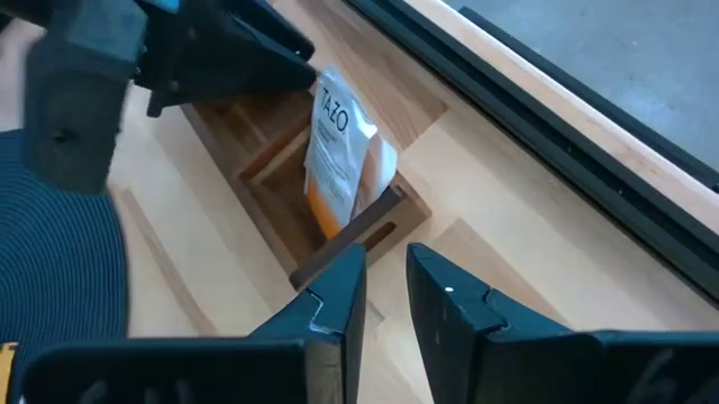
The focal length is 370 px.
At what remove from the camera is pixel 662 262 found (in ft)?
0.592

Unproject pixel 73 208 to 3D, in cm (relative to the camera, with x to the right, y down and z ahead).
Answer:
(-25.0, 0.7, 32.0)

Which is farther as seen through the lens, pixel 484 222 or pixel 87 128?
pixel 484 222

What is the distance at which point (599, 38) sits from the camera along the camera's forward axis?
3.270ft

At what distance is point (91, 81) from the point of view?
9.2 centimetres

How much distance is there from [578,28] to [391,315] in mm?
1145

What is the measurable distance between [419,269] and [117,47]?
0.317 feet

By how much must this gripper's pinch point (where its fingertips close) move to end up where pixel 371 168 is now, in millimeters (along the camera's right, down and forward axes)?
(-4, -33, 59)

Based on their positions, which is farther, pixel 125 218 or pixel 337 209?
pixel 125 218

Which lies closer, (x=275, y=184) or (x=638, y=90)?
(x=275, y=184)

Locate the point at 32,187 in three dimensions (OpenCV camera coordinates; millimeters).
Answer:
(-308, -11, 343)

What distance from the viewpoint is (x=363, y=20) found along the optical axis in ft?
0.861

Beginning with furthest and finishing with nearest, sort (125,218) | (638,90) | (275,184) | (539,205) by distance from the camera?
1. (638,90)
2. (125,218)
3. (275,184)
4. (539,205)

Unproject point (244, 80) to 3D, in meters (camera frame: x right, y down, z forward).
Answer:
(-0.052, -0.055, 0.167)

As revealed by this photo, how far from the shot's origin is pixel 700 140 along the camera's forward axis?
88.5 cm

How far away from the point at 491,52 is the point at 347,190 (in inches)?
5.32

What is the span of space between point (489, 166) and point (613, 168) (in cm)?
6.1

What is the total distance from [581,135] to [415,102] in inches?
3.84

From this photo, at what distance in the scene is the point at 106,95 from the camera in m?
0.096

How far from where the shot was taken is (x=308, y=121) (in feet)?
0.694

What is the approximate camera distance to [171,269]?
0.275 meters

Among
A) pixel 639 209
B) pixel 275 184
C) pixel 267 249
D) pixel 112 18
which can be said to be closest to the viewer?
pixel 112 18

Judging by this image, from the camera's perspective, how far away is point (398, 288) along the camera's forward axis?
219 mm

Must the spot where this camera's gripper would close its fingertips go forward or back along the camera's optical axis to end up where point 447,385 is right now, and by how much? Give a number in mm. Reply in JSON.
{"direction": "back", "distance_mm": 33}

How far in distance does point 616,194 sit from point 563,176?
0.028 metres

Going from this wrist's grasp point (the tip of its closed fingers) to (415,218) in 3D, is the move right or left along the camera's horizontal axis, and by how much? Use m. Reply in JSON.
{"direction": "right", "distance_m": 0.022}

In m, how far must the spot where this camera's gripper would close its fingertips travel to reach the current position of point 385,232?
0.082
